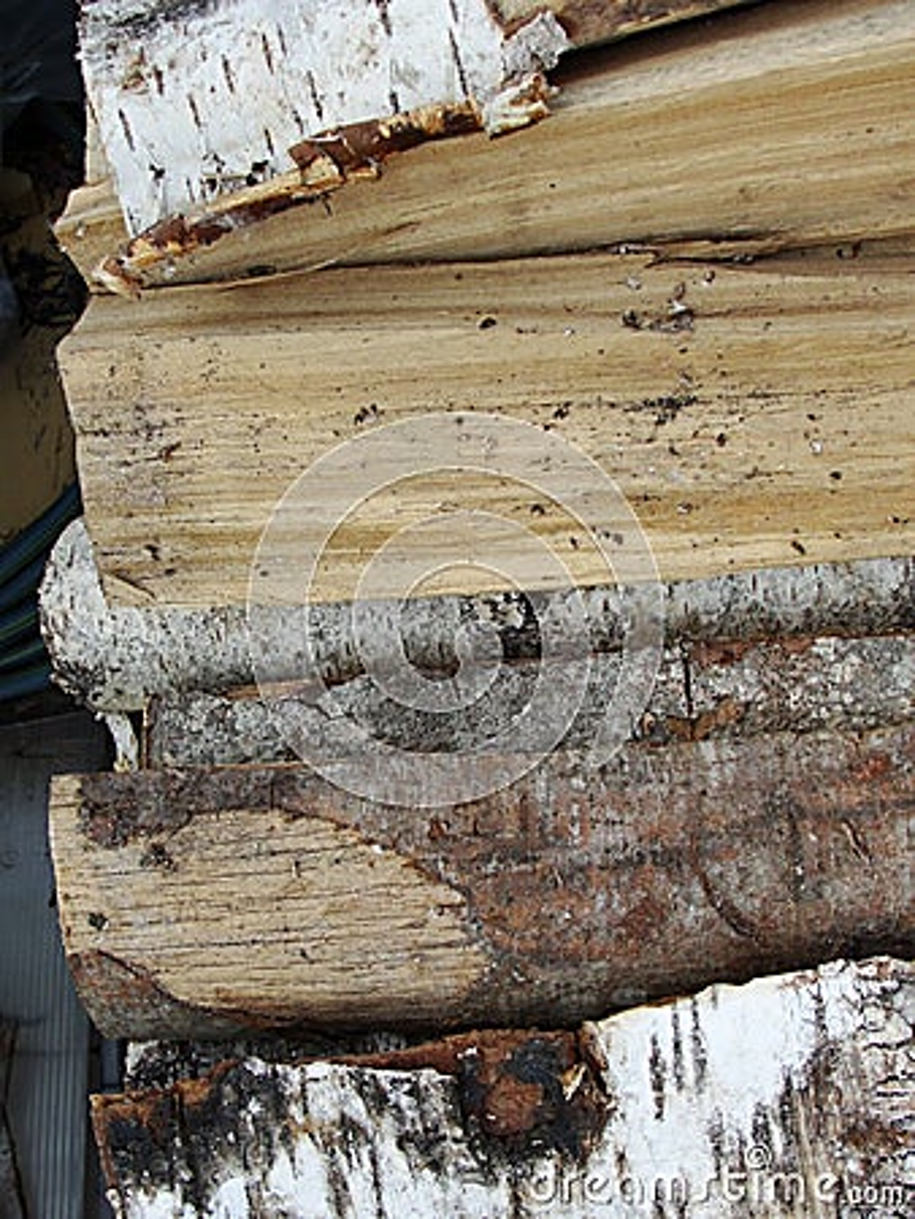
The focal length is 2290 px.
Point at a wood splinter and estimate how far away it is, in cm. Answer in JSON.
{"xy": [326, 172], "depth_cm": 69.7}
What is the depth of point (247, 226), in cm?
72.2
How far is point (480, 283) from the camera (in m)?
0.74
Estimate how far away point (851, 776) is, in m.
0.74
